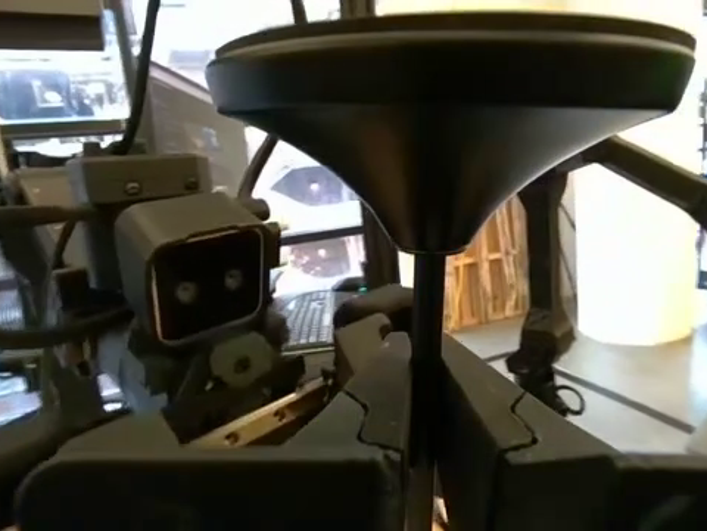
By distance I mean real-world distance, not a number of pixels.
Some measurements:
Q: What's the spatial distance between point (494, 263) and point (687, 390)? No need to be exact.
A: 5 ft
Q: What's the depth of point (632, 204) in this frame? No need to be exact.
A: 9 ft
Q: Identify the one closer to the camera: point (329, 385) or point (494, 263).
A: point (329, 385)
